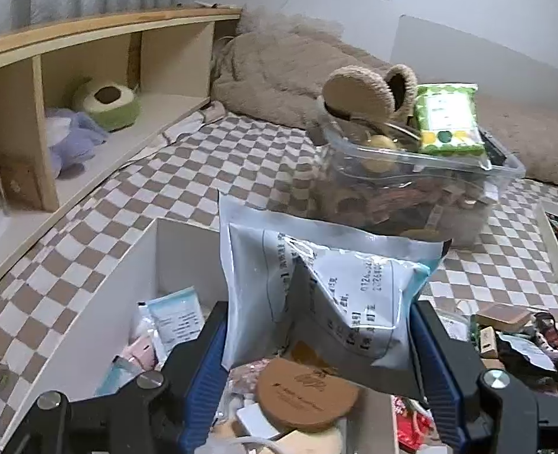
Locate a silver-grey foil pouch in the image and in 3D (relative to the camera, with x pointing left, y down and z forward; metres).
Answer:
(323,284), at (-0.013, 0.017, 0.103)

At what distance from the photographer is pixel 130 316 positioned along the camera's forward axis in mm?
355

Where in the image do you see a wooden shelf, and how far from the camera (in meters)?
(28, 95), 0.382 meters

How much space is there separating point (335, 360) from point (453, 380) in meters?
0.040

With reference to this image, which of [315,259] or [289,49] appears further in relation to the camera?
[289,49]

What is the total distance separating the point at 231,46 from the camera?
1005 millimetres

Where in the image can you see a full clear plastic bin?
(418, 184)

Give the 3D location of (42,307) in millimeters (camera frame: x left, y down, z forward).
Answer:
(289, 99, 367)

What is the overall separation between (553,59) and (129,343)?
5.042 feet

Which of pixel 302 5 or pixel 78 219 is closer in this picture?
pixel 78 219

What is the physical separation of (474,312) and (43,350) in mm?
580

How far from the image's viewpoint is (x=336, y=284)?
10.4 cm

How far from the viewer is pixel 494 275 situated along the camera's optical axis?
565 millimetres

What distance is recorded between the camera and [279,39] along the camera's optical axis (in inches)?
39.03

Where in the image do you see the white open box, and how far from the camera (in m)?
[129,284], 0.340 m

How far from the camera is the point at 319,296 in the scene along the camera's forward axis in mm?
104

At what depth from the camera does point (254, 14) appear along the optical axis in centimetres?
107.4

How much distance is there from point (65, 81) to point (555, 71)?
5.230ft

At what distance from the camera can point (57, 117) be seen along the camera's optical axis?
590mm

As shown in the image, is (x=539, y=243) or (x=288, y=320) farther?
(x=539, y=243)

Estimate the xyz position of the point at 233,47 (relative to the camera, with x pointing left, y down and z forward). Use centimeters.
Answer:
(14.8, -53.7, 100.0)
